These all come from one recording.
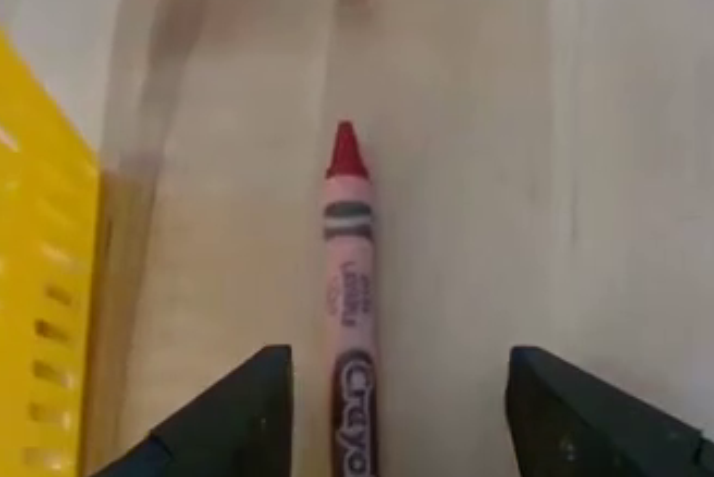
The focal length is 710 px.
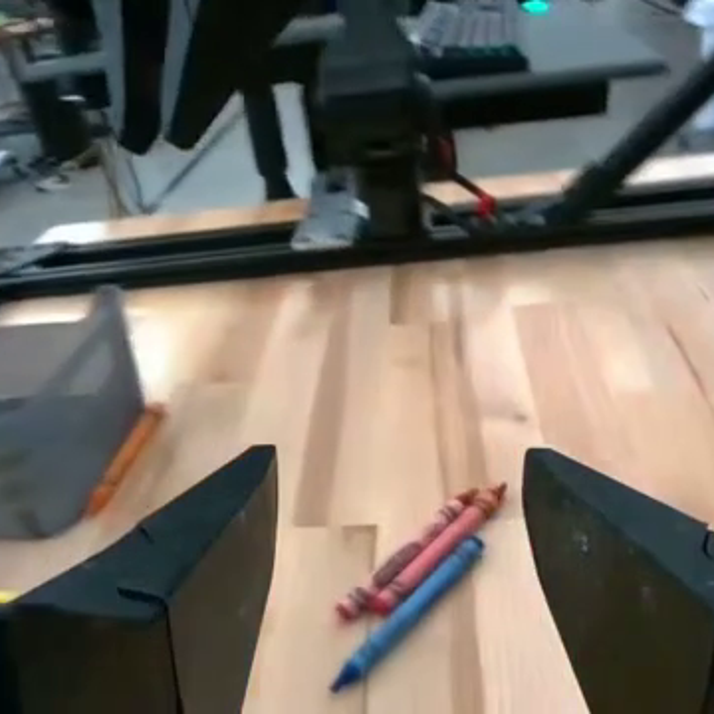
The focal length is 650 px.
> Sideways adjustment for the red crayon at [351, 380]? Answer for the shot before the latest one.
8 mm left
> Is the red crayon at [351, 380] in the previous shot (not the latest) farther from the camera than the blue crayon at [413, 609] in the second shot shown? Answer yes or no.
no
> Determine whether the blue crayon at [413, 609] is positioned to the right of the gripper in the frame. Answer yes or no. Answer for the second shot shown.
yes
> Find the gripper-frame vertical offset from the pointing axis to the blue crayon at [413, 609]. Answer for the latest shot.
131 mm down
